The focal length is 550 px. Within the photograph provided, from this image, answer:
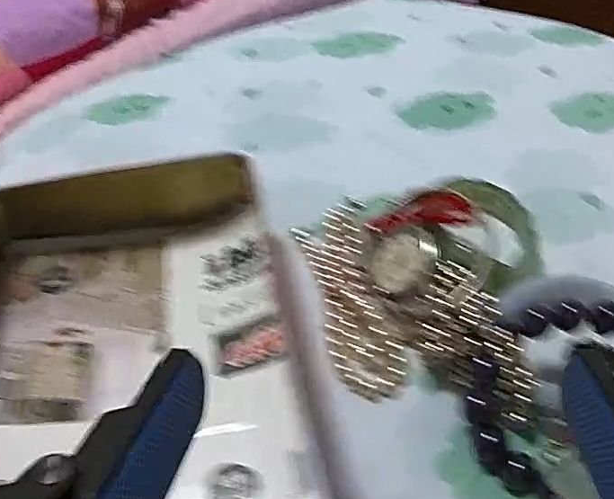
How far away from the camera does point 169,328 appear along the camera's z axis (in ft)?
0.789

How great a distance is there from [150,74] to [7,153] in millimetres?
134

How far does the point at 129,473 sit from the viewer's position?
8.0 centimetres

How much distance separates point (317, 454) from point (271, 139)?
0.212 metres

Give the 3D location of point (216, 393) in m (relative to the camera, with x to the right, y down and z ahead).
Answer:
(-0.037, 0.057, 0.214)

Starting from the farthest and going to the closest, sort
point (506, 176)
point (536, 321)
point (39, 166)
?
point (39, 166) → point (506, 176) → point (536, 321)

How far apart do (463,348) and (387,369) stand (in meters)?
0.036

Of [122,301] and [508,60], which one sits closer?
[122,301]

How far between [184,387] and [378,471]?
10.8 centimetres

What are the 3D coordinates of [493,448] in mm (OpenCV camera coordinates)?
(63, 71, 177)

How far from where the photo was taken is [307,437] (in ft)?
0.632

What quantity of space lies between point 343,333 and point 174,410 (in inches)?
5.40

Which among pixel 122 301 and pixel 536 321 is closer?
pixel 536 321

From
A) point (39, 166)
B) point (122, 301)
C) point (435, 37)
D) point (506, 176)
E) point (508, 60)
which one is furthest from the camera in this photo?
point (435, 37)

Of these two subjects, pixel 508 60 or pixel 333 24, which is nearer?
pixel 508 60

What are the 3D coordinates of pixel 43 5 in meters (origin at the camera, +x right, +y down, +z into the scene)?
(-0.466, -0.401, 0.807)

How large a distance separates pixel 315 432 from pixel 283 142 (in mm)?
196

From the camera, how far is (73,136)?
1.214 ft

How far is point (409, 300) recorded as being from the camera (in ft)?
0.766

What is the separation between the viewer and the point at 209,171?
26.6 cm

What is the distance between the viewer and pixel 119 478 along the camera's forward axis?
0.253 feet

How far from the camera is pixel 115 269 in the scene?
270 millimetres

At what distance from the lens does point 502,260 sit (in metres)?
0.253
